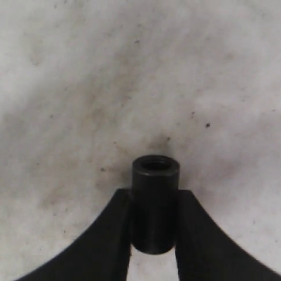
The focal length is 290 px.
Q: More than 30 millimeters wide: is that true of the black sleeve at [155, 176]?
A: Nope.
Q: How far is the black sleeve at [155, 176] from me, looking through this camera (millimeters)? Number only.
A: 99
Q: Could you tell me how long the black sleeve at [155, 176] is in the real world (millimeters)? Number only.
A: 36
